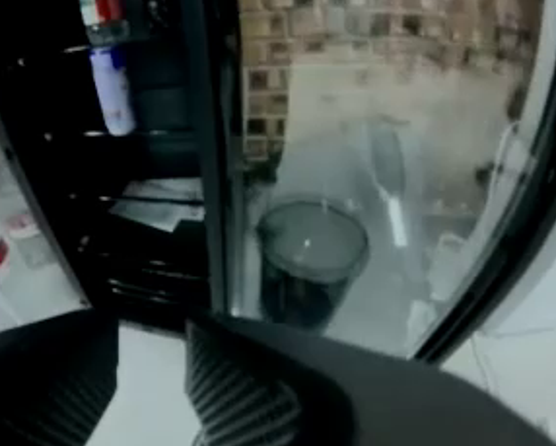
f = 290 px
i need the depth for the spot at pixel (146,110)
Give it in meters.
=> about 0.594m
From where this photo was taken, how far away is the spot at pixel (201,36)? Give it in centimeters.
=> about 19.6cm
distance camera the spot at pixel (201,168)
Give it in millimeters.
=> about 282mm
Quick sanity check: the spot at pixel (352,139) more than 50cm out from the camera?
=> yes
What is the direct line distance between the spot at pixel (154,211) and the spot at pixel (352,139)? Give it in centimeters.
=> about 50.5cm
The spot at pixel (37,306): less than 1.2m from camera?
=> yes
